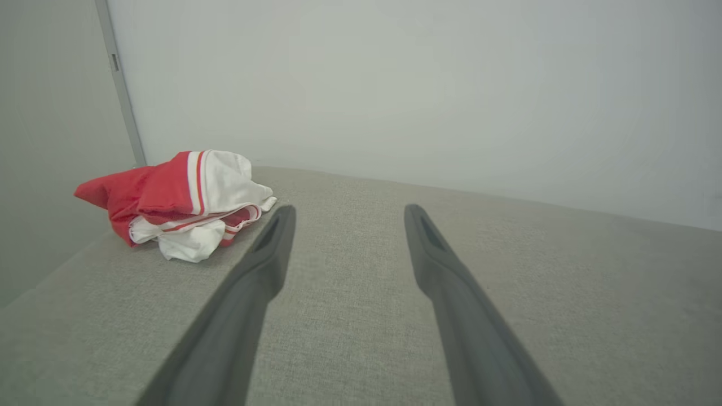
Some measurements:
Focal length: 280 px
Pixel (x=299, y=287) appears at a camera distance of 263 mm.
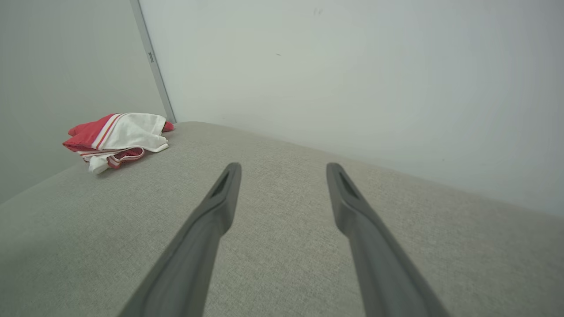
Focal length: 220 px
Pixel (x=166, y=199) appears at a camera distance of 323 mm.
